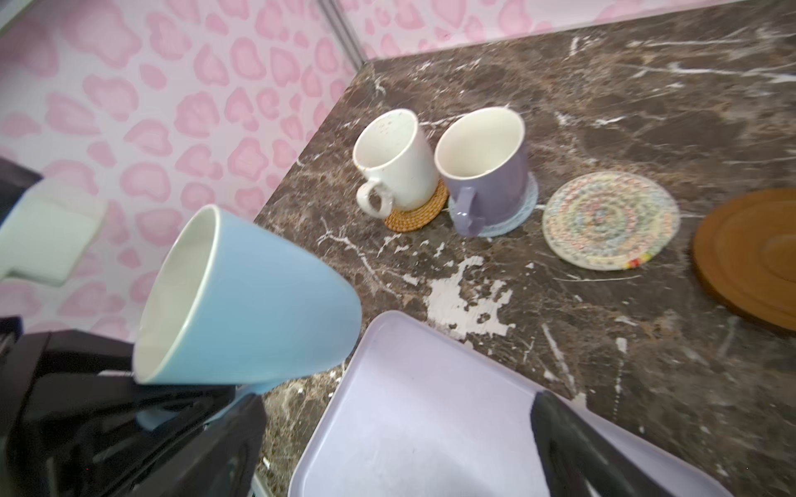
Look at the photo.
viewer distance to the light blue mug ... 12.7 centimeters
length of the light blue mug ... 11.1 centimeters
